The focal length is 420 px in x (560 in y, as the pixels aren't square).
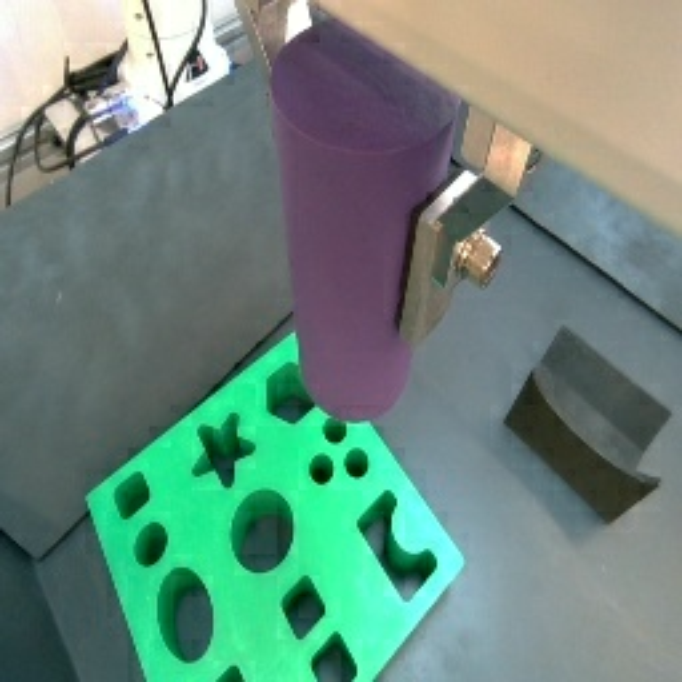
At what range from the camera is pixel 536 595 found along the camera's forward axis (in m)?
0.374

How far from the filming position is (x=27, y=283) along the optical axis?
36.0 cm

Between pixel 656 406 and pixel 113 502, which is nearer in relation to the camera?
pixel 113 502

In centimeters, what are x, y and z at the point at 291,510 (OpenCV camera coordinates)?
(-3.5, 10.6, 35.6)

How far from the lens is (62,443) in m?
0.382

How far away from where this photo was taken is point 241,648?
30.8cm

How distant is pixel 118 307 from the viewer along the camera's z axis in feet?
1.320

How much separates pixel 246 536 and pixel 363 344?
0.291 meters

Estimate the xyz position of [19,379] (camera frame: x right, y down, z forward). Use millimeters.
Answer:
(-272, 23, 359)

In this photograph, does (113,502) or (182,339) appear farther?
(182,339)

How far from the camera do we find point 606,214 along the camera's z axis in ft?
1.961

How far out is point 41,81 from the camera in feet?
2.180

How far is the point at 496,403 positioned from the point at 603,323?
176mm

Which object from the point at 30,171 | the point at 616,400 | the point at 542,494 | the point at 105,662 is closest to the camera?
the point at 105,662

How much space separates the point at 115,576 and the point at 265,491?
126mm

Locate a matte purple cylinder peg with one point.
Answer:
(350, 227)

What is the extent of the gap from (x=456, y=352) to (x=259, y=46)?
0.415 meters

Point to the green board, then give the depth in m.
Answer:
(267,534), 0.382 m

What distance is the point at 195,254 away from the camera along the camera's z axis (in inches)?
17.34
